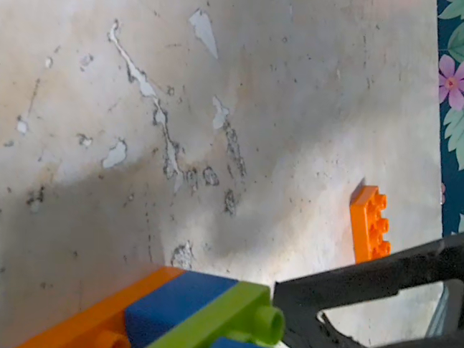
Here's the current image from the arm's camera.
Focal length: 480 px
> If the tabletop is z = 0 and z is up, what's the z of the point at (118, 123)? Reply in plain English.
Relative to the tabletop, the height of the point at (118, 123) is 0.0 cm.
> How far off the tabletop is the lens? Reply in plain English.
The lens's height over the tabletop is 10.2 cm.
